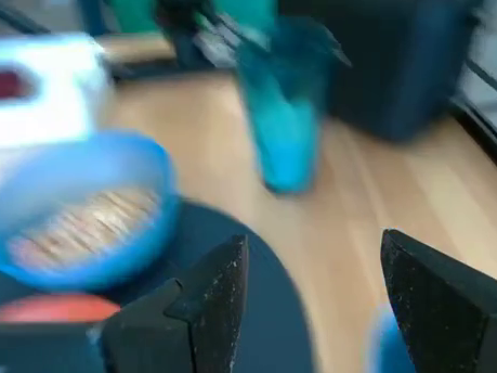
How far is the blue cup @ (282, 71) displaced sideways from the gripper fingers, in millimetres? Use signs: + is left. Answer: +5
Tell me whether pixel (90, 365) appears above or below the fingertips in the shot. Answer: below
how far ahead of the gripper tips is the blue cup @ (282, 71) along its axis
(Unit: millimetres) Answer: 194
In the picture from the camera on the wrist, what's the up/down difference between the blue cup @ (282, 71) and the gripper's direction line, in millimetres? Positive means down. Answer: -48
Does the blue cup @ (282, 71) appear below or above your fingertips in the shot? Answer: above
